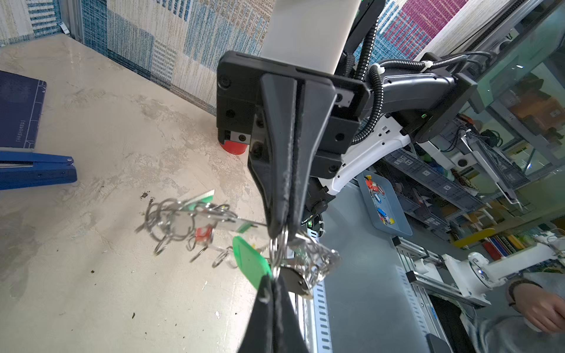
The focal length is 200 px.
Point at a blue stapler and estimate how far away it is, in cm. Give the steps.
Location: (38, 167)
Edge pixels: (38, 153), (38, 185)
Apparent size = 185 - 153 = 32 px
True size ~ 4.9 cm
Depth = focal length * true size / apparent size = 200 * 4.9 / 32 = 30.6 cm
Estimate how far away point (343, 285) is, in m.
0.52
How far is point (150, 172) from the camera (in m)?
0.43
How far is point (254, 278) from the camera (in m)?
0.10
